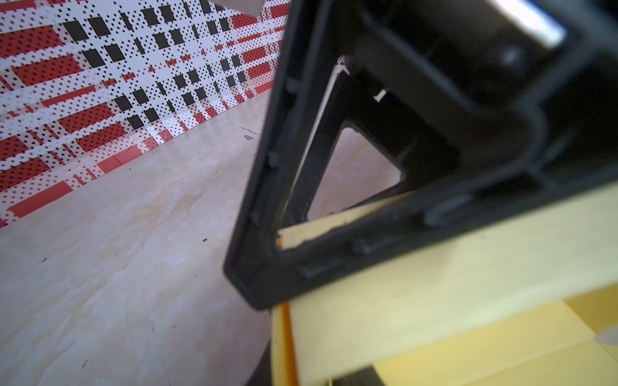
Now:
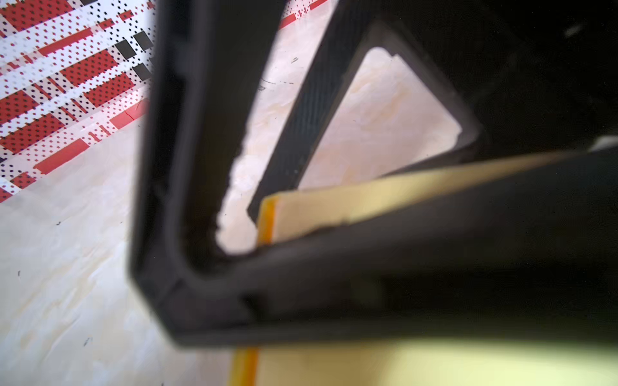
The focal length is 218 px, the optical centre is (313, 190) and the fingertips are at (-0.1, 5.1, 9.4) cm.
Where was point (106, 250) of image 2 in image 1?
[102, 280]
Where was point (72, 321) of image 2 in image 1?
[67, 347]
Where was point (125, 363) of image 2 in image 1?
[130, 374]
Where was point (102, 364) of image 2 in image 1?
[105, 379]
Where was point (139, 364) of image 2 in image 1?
[145, 373]
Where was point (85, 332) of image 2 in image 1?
[82, 355]
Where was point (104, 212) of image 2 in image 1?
[97, 246]
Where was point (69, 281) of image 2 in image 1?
[60, 311]
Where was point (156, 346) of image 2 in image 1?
[161, 355]
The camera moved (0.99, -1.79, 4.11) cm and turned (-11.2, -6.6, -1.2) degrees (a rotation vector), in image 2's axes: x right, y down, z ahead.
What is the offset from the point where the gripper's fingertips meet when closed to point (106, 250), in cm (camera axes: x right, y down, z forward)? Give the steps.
Same point in image 1: (102, 280)
Lens distortion: small
With the camera's turn undone = (102, 280) rotated by (11.2, 6.6, 1.2) degrees = (154, 224)
Shift in x = 154 − 106 = 48 px
Pixels from centre = 154 − 313 = -159 px
Depth = (focal length × move right − pixels from centre × move ahead) ÷ shift = (218 × 0.99 − (-159) × 4.11) ÷ 48 = (215.82 − (-653.49)) ÷ 48 = 869.31 ÷ 48 = 18.1 cm
Right of the camera ≈ -17.2 cm
Down from the camera ≈ 4.7 cm
From the fingertips = (right, down, depth) − fingertips = (-17.2, 4.7, 18.1) − (-0.1, 5.1, 9.4) = (-17.1, -0.4, 8.7) cm
Between the fingers? no
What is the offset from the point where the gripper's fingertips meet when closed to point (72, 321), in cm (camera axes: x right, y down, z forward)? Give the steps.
Same point in image 1: (67, 347)
Lens distortion: small
With the camera's turn undone = (67, 347) rotated by (11.2, 6.6, 1.2) degrees = (135, 274)
Shift in x = 135 − 72 = 63 px
Pixels from centre = 135 − 313 = -178 px
Depth = (focal length × move right − pixels from centre × move ahead) ÷ shift = (218 × 0.99 − (-178) × 4.11) ÷ 63 = (215.82 − (-731.58)) ÷ 63 = 947.4 ÷ 63 = 15.0 cm
Right of the camera ≈ -16.6 cm
Down from the camera ≈ 8.4 cm
From the fingertips = (right, down, depth) − fingertips = (-16.6, 8.4, 15.0) − (-0.1, 5.1, 9.4) = (-16.5, 3.3, 5.6) cm
Between the fingers? no
